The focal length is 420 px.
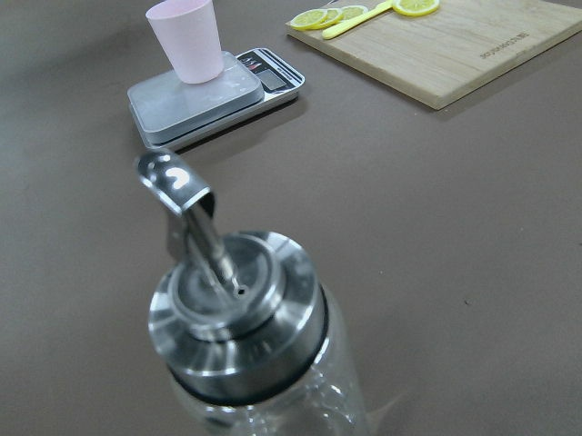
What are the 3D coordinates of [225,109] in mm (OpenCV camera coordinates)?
(-75, -121, 474)

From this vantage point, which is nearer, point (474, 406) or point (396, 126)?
point (474, 406)

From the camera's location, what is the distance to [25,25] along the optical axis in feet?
3.395

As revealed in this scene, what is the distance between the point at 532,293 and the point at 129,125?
1.637 ft

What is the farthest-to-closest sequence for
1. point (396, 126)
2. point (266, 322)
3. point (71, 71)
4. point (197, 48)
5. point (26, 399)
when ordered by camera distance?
point (71, 71)
point (197, 48)
point (396, 126)
point (26, 399)
point (266, 322)

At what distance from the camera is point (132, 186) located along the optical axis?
458 mm

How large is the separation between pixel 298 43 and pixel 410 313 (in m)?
0.479

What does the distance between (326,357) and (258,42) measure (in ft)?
2.062

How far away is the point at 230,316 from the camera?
0.108 meters

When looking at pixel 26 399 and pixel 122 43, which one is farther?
pixel 122 43

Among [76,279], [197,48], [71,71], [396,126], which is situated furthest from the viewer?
[71,71]

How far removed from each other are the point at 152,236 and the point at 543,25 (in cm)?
49.2

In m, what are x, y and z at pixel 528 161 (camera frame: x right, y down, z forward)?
(0.204, -0.048, 0.362)

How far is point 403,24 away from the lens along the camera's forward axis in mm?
557

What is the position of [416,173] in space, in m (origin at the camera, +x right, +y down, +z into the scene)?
(0.113, -0.040, 0.380)

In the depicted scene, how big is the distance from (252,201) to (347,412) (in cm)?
27.1

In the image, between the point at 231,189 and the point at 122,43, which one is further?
the point at 122,43

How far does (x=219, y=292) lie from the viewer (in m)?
0.113

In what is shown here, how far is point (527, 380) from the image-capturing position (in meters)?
0.241

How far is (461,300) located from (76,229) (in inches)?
14.35

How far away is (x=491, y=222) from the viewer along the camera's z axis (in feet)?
1.066

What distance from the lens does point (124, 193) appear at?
453 millimetres

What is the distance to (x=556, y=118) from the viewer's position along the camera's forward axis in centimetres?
39.2
